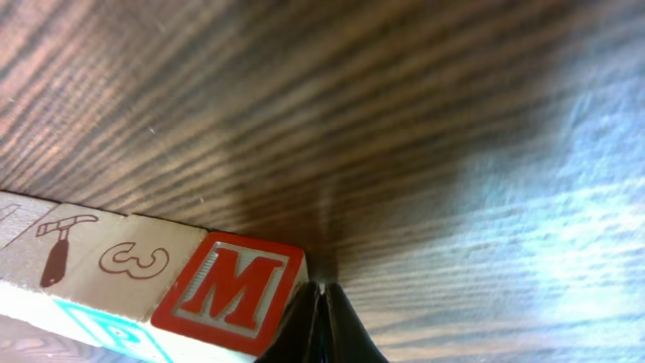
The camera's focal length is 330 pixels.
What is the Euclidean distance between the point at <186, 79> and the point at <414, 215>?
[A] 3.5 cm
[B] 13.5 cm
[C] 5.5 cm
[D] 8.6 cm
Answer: C
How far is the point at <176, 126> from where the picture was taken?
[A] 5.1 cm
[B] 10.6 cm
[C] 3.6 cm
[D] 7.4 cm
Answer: D
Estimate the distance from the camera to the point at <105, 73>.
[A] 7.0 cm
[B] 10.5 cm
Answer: A
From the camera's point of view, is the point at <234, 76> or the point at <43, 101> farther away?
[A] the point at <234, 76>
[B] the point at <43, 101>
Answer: B
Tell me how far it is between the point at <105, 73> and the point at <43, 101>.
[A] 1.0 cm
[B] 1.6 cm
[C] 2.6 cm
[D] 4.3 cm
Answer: C
